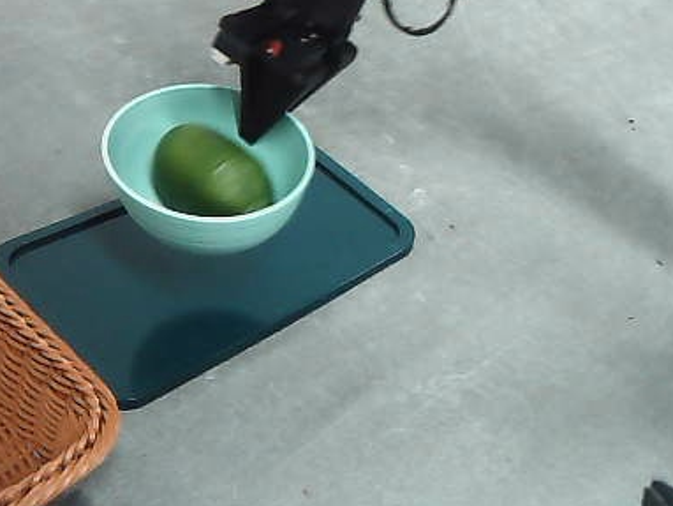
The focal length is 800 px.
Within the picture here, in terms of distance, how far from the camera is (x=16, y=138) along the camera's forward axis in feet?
2.122

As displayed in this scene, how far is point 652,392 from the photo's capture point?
52.4 centimetres

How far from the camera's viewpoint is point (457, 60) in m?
0.816

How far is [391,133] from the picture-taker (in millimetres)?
712

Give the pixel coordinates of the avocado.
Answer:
(210,170)

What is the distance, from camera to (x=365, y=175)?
0.663m

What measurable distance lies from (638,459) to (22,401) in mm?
363

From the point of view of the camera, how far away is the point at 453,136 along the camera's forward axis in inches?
28.27

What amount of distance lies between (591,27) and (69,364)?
28.06 inches

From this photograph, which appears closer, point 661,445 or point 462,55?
point 661,445

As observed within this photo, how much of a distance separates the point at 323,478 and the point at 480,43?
0.551m

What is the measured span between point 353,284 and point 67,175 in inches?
9.24

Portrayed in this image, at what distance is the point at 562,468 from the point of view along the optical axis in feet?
1.549

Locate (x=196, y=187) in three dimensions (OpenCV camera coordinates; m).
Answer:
(-0.088, -0.041, 0.516)

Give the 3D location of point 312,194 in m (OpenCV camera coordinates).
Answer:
(-0.018, -0.045, 0.633)

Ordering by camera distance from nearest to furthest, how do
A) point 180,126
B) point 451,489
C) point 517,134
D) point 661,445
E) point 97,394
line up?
point 97,394
point 451,489
point 661,445
point 180,126
point 517,134

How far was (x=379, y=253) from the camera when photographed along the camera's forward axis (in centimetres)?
59.2

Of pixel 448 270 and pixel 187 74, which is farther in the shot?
pixel 187 74
